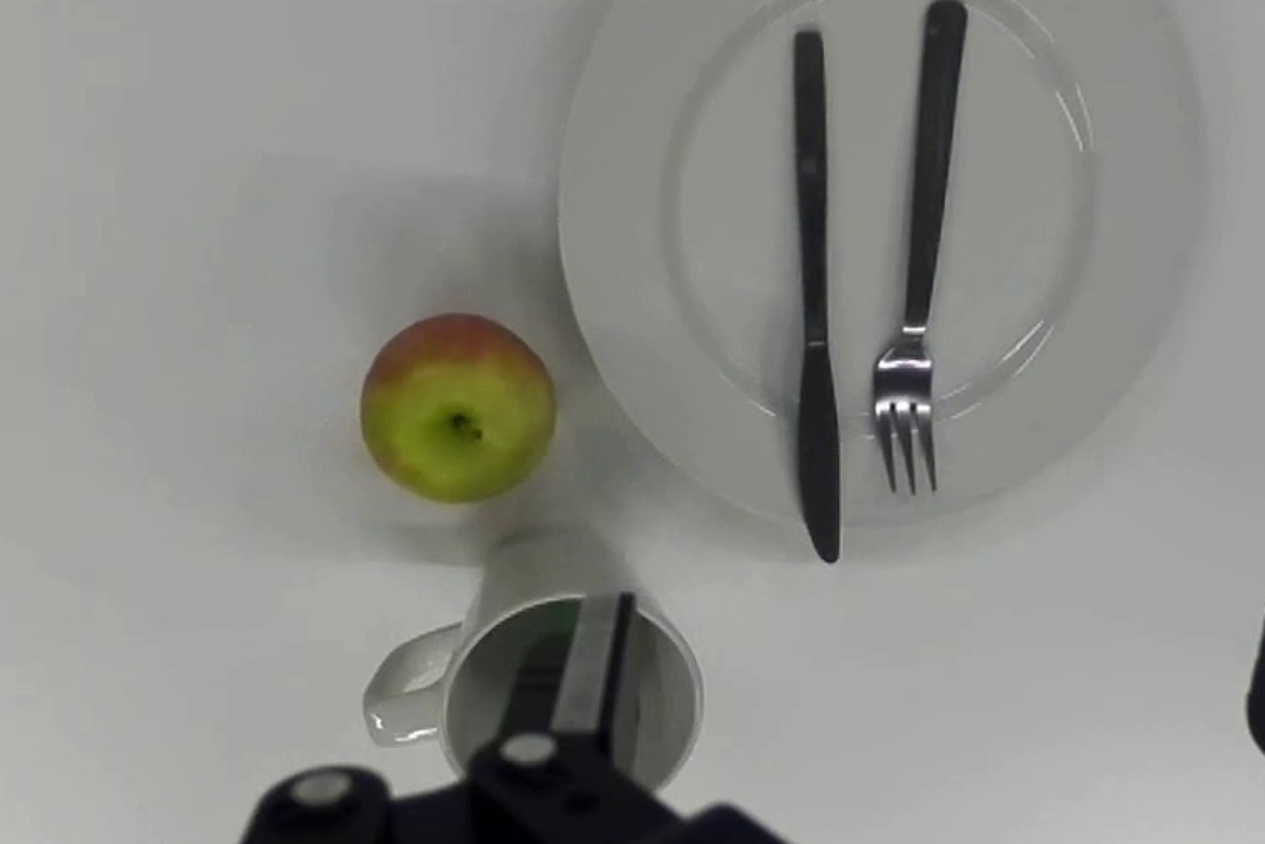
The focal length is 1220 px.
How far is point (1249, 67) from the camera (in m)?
0.479
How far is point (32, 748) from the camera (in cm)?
47.0
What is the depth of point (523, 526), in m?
0.482
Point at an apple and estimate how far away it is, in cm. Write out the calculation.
Pixel: (460, 408)
Endpoints: (358, 409), (556, 409)
Size in pixels = 556 - 358 = 198 px
Real size: about 6.4 cm
Depth = focal length * real size / size in pixels = 1220 * 6.4 / 198 = 39.4 cm
